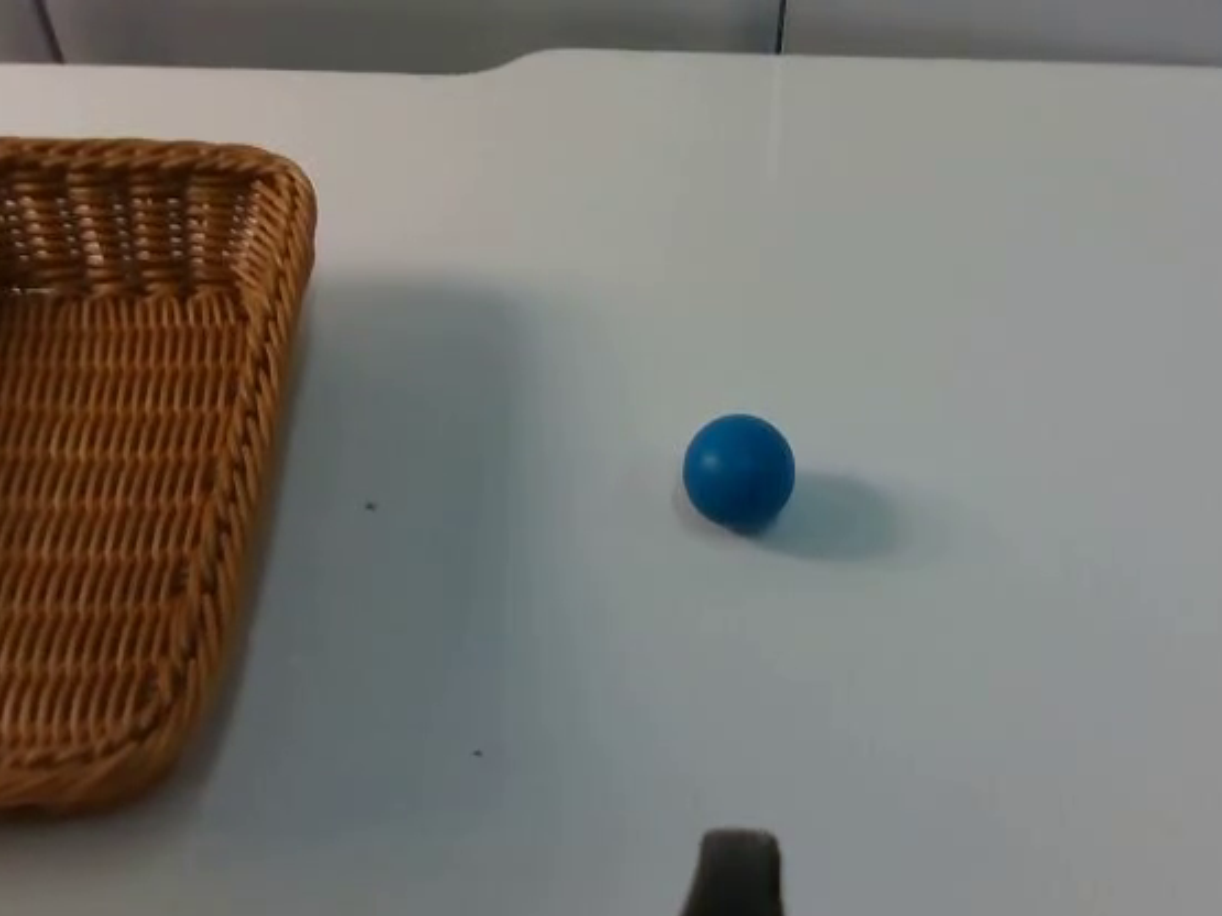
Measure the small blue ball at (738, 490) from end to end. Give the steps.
Actual span ≈ 4.5 cm
Edges: (738, 415), (738, 531)
Span in pixels = 531 - 415 = 116 px
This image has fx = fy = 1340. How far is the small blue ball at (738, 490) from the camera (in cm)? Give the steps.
Distance = focal length × actual span / span in pixels = 1340 × 4.5 / 116 = 52.0 cm
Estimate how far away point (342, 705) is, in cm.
46.7
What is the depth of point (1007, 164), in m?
0.691
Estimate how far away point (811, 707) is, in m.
0.476
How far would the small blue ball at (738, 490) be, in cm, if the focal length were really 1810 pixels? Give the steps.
Distance = focal length × actual span / span in pixels = 1810 × 4.5 / 116 = 70.2 cm
